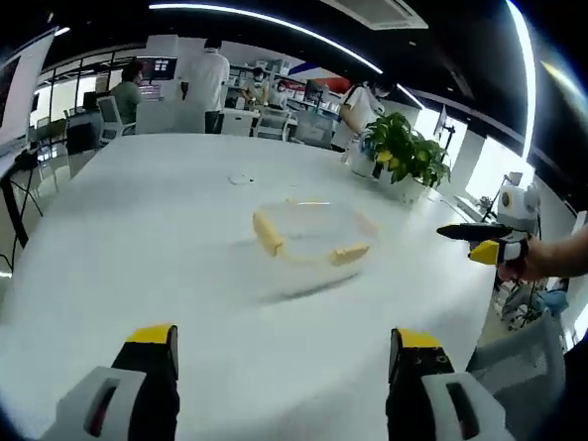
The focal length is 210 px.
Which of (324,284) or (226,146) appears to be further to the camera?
(226,146)

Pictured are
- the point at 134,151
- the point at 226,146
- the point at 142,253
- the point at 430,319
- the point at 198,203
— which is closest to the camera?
the point at 142,253

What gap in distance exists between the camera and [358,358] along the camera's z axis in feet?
0.624

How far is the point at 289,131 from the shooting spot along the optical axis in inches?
131.14

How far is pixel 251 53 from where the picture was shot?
3946mm

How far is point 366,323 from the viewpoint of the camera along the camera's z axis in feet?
0.778

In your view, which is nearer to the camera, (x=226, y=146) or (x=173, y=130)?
(x=226, y=146)

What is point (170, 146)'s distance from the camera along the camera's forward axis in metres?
0.636

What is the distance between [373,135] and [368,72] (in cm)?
503.1

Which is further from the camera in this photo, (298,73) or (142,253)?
(298,73)

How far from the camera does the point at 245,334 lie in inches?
7.34

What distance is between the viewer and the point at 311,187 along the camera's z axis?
59.5 cm

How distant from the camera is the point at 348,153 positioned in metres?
0.999

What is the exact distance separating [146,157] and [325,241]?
0.580m

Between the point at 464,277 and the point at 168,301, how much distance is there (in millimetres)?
648

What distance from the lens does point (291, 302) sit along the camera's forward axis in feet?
0.782

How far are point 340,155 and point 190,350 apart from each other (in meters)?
1.325

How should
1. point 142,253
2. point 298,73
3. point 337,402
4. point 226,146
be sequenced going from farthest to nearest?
point 298,73
point 226,146
point 142,253
point 337,402

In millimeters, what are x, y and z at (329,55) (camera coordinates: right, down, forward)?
(929, -4150, 4027)

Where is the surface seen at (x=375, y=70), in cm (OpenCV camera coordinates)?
(198.3, -364.2, 384.7)

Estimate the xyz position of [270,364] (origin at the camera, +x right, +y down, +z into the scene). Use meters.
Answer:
(-0.022, 0.136, 0.165)

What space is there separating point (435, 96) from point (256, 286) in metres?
5.254

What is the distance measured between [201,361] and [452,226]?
41.4cm
